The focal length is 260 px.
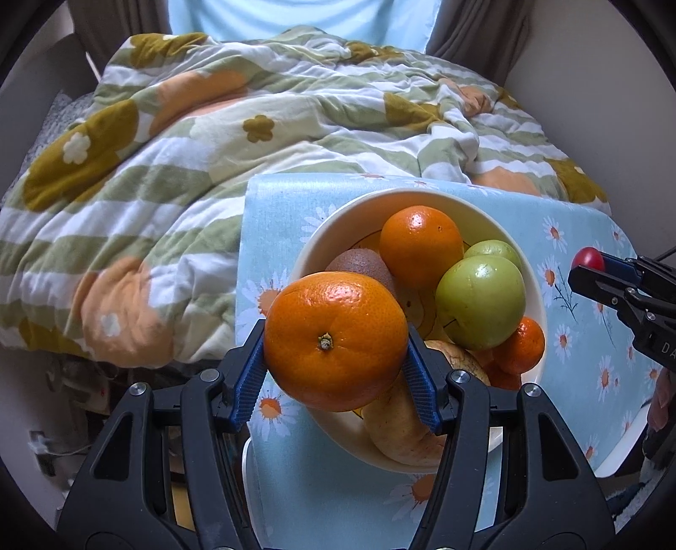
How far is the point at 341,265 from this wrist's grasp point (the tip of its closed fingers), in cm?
3.9

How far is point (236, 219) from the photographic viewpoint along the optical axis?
36.7 cm

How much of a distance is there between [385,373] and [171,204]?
471mm

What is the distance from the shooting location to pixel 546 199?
0.279 metres

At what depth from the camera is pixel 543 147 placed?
2.059 ft

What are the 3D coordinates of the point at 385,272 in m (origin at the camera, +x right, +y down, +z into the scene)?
(0.030, 0.008, 0.154)

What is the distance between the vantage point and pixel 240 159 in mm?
459

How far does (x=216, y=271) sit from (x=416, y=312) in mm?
277

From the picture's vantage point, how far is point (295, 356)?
0.082 metres

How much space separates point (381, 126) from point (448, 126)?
0.518 ft

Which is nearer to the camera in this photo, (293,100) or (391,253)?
(391,253)

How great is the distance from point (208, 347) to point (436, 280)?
33.3 centimetres

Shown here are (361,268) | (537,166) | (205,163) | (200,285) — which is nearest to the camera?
(361,268)

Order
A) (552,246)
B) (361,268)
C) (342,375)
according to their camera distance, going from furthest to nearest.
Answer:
1. (552,246)
2. (361,268)
3. (342,375)

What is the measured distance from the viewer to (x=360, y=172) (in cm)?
42.5

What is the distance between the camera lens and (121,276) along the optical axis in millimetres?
343

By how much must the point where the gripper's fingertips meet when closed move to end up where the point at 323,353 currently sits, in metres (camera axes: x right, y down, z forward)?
(-0.004, -0.004, -0.050)

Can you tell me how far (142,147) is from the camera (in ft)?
1.369

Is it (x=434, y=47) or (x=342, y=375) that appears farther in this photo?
(x=434, y=47)

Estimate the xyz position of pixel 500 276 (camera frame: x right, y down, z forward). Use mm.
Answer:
(83, 9, 113)

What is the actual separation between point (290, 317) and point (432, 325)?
125mm

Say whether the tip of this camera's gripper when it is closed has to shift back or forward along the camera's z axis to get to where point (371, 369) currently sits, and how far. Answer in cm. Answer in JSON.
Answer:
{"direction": "back", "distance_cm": 5.0}

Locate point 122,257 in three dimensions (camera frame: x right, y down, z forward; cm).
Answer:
(-38.6, -0.2, 35.2)

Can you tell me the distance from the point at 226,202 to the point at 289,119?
223 millimetres

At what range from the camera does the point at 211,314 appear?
334 mm

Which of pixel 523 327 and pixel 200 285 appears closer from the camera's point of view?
pixel 523 327

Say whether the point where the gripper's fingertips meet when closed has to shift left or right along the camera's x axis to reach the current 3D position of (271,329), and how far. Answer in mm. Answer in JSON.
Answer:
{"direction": "left", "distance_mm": 23}
